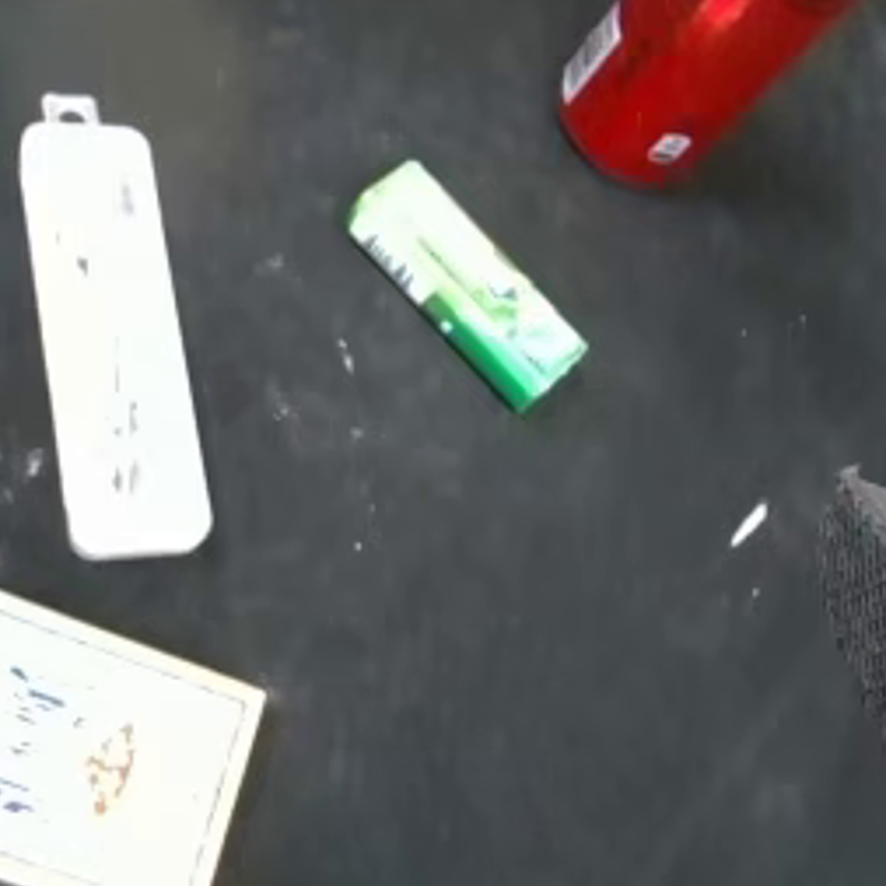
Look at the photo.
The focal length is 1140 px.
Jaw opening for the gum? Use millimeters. 31
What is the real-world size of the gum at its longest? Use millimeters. 82
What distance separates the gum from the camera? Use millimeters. 345
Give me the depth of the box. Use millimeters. 262
